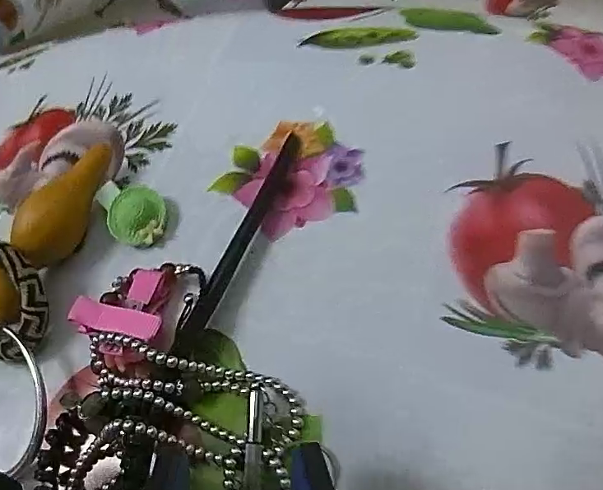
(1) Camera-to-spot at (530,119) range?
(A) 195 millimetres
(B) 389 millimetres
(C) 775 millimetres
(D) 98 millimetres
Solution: (A)
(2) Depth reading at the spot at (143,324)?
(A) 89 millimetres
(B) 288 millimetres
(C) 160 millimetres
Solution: (C)
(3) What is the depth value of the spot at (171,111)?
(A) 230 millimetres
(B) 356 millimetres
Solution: (A)
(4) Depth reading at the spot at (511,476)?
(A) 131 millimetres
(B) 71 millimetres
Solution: (A)
